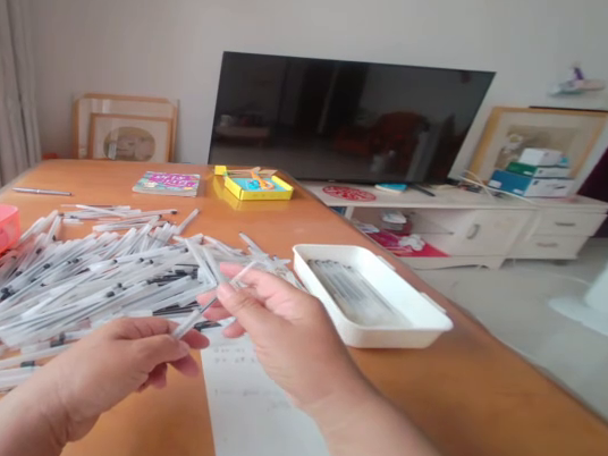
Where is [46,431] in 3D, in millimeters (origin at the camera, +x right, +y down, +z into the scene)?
(-156, 167, 215)

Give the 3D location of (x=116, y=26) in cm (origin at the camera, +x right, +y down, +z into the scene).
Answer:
(-68.2, -102.0, 111.5)

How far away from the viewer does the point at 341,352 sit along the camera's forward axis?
29.8cm

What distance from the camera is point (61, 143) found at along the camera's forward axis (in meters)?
1.536

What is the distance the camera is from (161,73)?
1385 mm

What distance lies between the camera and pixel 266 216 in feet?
2.827

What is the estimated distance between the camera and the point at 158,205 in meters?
0.796

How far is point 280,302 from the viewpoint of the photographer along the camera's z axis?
31.8cm

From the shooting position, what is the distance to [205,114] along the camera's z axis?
1.481 m

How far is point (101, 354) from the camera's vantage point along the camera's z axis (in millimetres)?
248

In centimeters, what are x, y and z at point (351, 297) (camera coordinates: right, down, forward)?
(5.5, 12.0, 55.9)

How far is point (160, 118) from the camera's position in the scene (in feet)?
5.125

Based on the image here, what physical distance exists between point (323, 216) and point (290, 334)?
649 mm
